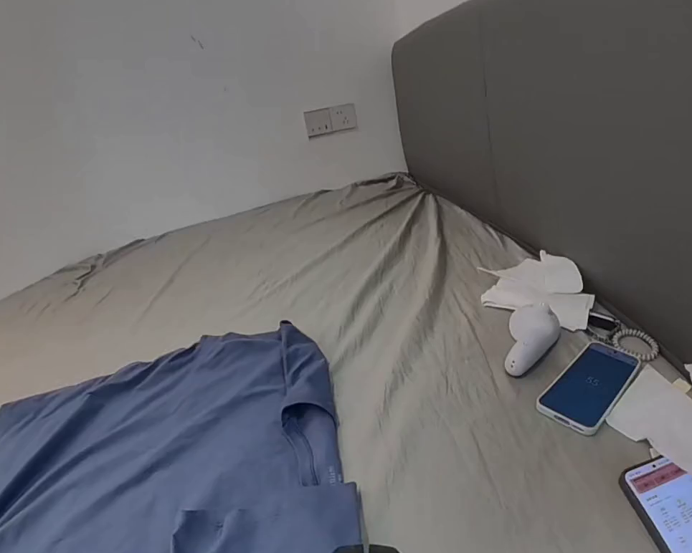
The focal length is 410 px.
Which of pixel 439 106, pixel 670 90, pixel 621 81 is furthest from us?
pixel 439 106

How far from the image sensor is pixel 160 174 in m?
1.40

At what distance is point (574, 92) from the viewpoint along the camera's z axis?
469mm

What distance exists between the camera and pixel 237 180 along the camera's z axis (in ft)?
4.76

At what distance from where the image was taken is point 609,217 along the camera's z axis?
460mm

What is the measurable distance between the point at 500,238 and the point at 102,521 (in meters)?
0.81

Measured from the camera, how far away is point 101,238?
1438 millimetres

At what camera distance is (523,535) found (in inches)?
10.06

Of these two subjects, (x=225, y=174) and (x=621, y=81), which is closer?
(x=621, y=81)

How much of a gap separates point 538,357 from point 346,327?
0.27m

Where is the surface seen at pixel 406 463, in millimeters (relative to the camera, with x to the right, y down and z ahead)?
(57, 173, 348)

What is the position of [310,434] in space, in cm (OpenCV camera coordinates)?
(-3.8, 15.9, 39.1)

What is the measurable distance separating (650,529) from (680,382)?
0.21m

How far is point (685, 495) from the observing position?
227 mm

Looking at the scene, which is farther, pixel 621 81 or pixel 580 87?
pixel 580 87

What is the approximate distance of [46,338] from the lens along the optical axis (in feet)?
2.75

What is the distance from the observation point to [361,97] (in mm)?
1399

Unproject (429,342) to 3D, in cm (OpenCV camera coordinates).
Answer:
(10.9, 8.3, 51.5)

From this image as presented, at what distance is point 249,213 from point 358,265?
749 mm

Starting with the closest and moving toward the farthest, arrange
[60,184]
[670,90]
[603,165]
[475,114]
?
[670,90], [603,165], [475,114], [60,184]

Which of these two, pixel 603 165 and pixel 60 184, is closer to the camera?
pixel 603 165

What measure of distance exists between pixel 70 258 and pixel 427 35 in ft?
4.87

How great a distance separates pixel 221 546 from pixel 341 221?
0.90 meters
